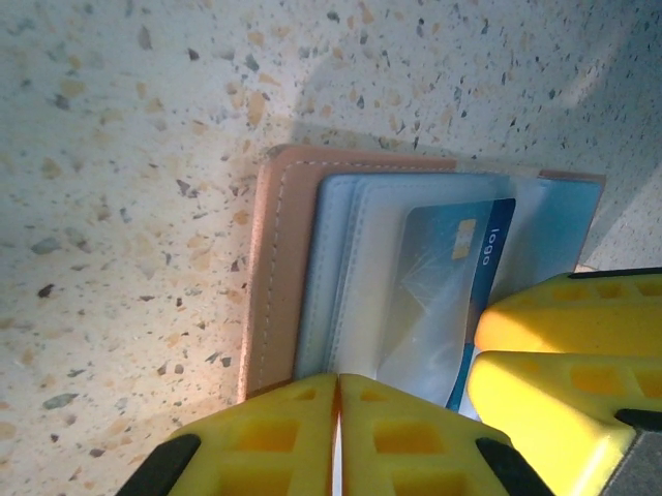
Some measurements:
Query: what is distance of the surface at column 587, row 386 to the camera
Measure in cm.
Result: Maybe 9.7cm.
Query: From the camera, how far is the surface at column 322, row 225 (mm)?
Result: I'd say 78mm.
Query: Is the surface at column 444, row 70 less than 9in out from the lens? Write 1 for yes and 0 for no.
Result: 1
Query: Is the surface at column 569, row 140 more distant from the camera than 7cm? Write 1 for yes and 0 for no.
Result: 1
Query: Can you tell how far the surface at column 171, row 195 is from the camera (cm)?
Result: 6.7cm, roughly.
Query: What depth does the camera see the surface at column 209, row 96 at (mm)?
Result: Maybe 65mm.
